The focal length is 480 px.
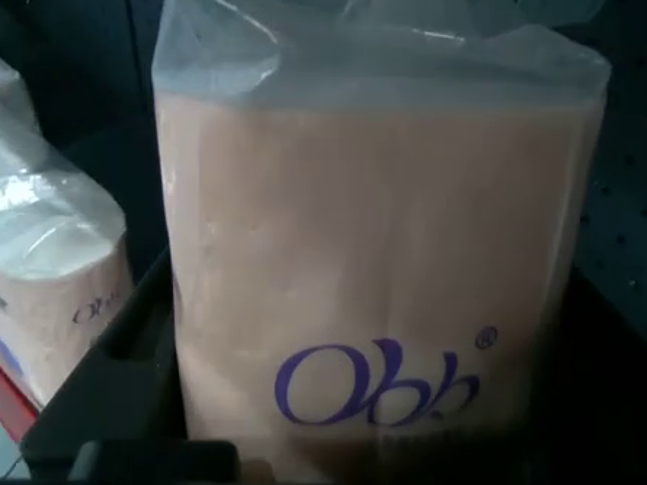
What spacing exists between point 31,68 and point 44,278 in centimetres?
58.1

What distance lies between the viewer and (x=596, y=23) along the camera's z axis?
10.76 inches

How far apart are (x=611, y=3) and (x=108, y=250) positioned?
303mm

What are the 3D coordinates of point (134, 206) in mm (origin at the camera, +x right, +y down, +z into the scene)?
(-209, -39, 520)

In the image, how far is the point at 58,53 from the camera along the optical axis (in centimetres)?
69.0

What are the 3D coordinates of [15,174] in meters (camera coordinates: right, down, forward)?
(-0.161, -0.035, 0.244)

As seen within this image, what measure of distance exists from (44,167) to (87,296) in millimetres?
78

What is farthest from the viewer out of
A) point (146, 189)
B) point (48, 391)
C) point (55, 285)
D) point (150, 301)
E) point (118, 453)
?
point (146, 189)

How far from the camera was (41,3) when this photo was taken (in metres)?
0.682

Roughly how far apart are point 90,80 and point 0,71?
0.197 m

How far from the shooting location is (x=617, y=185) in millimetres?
308

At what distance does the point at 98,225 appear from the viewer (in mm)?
238

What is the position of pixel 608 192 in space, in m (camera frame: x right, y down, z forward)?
(0.188, -0.033, 0.317)

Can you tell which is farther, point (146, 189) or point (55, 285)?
point (146, 189)

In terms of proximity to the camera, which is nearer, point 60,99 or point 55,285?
point 55,285

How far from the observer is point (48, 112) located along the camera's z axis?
0.603m

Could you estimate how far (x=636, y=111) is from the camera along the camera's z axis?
282 millimetres

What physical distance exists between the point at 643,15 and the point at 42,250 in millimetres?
333

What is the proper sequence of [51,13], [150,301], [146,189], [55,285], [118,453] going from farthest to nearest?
[51,13], [146,189], [55,285], [150,301], [118,453]

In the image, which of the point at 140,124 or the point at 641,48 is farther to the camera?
the point at 140,124

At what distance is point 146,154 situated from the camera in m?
0.577

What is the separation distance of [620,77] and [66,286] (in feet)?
1.063

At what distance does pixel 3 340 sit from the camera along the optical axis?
277mm
